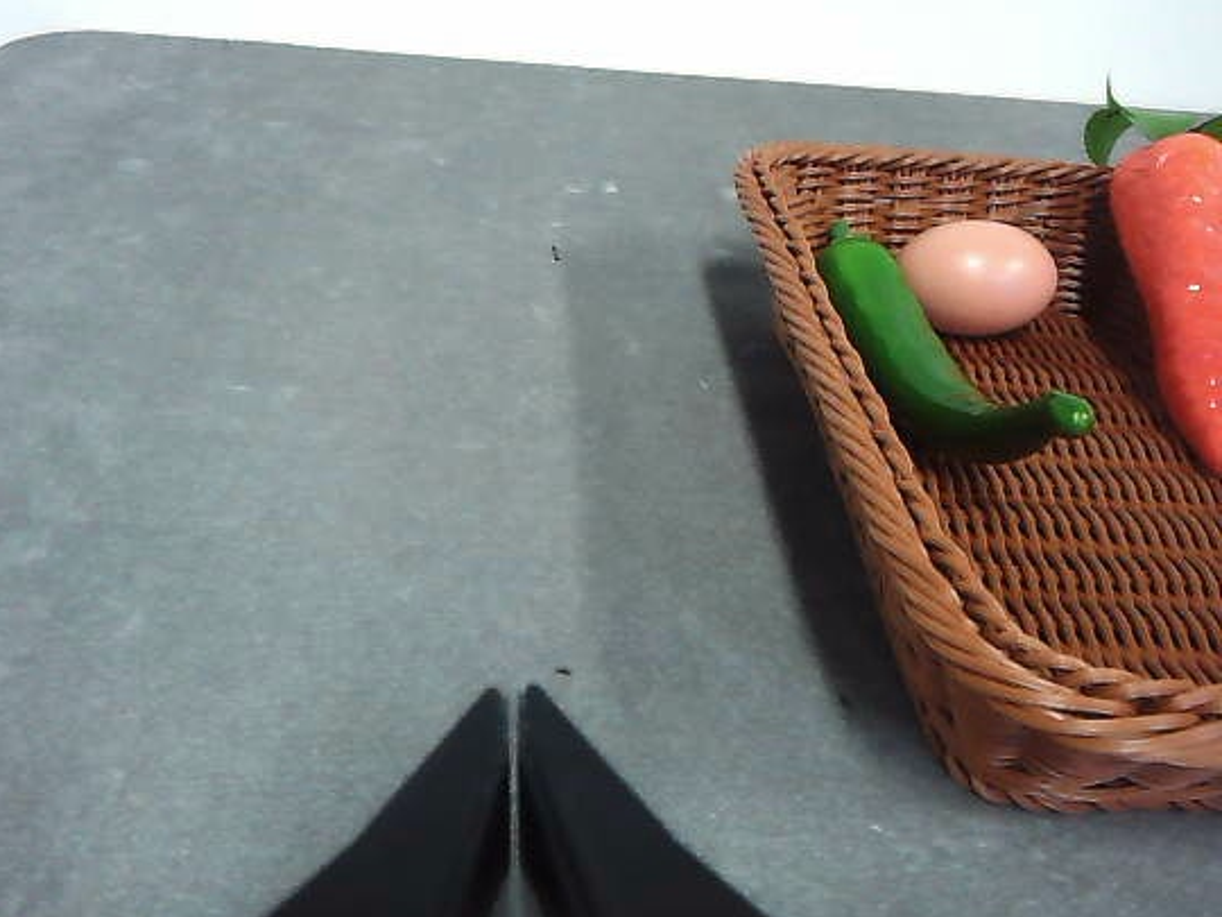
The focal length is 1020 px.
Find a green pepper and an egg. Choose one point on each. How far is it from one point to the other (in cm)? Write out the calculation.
Green pepper: at (917, 356), depth: about 34.5 cm
Egg: at (980, 277), depth: about 37.8 cm
Difference in the image plane: about 4.9 cm
Depth difference = 37.8 - 34.5 = 3.3 cm
Distance = sqrt(difference in the image plane^2 + depth difference^2) = sqrt(4.9^2 + 3.3^2) = 5.9 cm
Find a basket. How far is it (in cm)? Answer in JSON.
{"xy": [974, 671], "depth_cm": 19.5}
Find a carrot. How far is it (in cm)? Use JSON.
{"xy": [1177, 266], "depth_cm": 36.2}
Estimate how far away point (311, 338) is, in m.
0.387
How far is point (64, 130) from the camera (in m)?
0.531
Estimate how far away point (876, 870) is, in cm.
22.7
